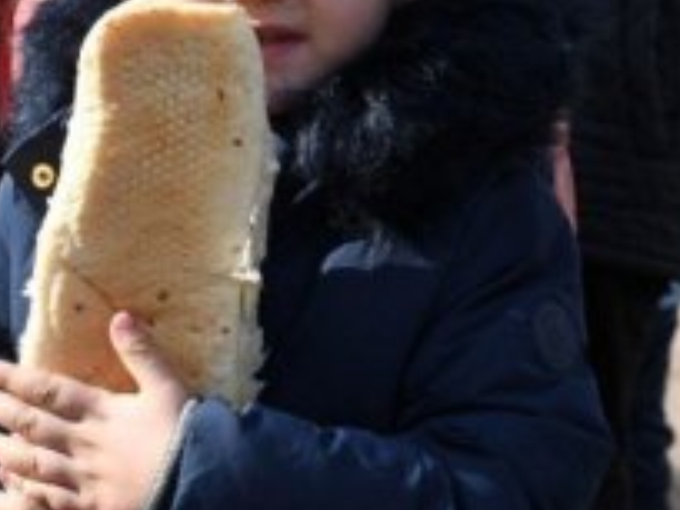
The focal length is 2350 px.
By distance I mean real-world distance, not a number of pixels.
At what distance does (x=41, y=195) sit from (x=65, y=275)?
146 millimetres

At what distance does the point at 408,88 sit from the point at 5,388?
37 cm

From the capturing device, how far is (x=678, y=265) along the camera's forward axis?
308 centimetres

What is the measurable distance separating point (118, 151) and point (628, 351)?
5.13 ft

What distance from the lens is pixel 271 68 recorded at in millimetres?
1840

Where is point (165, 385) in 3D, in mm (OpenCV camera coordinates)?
(-124, 93, 1685)

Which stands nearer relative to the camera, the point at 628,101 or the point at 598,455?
the point at 598,455

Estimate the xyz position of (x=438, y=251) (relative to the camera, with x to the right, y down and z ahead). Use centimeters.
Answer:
(7, 0, 179)

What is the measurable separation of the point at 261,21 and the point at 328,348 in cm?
26

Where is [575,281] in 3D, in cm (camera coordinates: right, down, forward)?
(19, 2, 185)

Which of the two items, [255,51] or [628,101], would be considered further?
[628,101]

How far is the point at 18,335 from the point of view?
1897 mm

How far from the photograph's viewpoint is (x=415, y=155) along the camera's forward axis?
1750 mm

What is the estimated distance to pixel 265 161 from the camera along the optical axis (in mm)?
1727

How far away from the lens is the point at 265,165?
173cm

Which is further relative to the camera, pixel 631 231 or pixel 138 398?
pixel 631 231

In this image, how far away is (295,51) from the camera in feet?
6.04

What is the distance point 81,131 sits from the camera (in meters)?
1.71

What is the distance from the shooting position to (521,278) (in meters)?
1.80

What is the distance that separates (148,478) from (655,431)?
3.47 meters

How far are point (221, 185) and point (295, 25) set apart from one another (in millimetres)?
186
